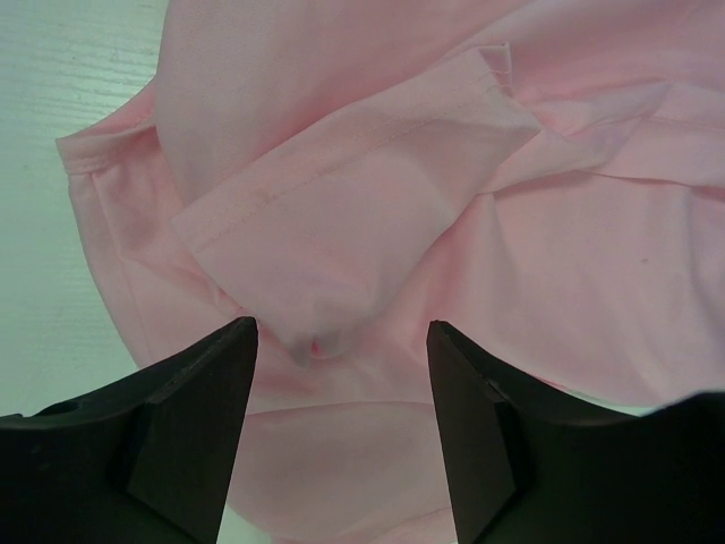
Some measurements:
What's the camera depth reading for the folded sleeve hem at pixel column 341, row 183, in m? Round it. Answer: Seen from the camera, the folded sleeve hem at pixel column 341, row 183 lies at a depth of 0.19 meters.
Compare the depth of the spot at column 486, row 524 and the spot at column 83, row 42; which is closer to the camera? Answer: Between the spot at column 83, row 42 and the spot at column 486, row 524, the nearer to the camera turns out to be the spot at column 486, row 524.
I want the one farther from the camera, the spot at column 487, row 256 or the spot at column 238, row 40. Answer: Measured from the camera, the farther of the spot at column 487, row 256 and the spot at column 238, row 40 is the spot at column 487, row 256.
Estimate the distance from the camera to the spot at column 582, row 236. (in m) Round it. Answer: The photo places the spot at column 582, row 236 at a depth of 0.24 meters.
